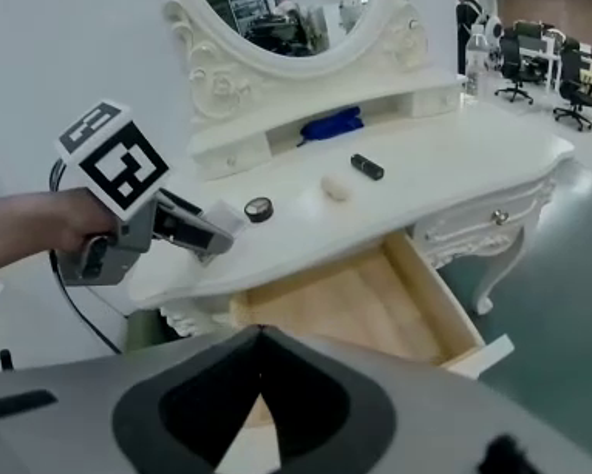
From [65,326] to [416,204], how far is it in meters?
1.229

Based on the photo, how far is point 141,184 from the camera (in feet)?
0.510

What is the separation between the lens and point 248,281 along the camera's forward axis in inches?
12.47

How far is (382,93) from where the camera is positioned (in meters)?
0.477

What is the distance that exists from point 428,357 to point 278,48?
69.3 cm

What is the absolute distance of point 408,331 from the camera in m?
0.350

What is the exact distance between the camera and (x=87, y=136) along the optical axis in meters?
0.118

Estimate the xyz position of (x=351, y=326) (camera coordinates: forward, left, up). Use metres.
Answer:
(0.376, -0.092, -0.147)

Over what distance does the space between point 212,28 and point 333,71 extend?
31.1 centimetres

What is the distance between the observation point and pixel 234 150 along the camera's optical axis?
18.80 inches

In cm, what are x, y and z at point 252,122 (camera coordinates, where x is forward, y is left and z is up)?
(49.5, 9.6, 26.6)

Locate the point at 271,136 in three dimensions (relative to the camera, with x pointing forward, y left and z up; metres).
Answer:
(0.568, 0.060, 0.261)

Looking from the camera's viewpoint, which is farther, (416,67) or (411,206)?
(416,67)

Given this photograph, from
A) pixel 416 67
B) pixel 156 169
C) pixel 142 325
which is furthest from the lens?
pixel 142 325

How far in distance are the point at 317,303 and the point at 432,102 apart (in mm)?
565

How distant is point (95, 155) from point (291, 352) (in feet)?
0.572

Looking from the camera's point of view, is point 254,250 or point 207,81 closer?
point 254,250

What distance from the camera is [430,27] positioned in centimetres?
47.1

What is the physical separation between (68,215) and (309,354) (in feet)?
0.682

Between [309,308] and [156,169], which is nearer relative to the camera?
[156,169]

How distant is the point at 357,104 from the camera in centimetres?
56.1

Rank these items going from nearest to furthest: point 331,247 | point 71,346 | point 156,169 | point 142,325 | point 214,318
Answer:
1. point 156,169
2. point 331,247
3. point 214,318
4. point 71,346
5. point 142,325

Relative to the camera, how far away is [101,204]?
0.504 ft
